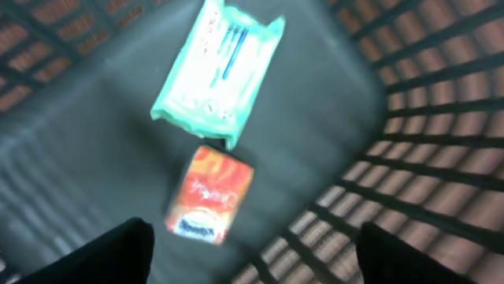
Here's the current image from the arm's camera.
<question>Which direction in the picture, right or left, would the teal packet @ column 207, row 95 travel if it were pushed directly away from the gripper? Return JSON.</question>
<answer>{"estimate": "left"}</answer>
<question>If this image were a map with north pointing down, which of the teal packet @ column 207, row 95 or the orange packet @ column 217, row 180 would lie further north? Return JSON.</question>
<answer>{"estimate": "the orange packet"}</answer>
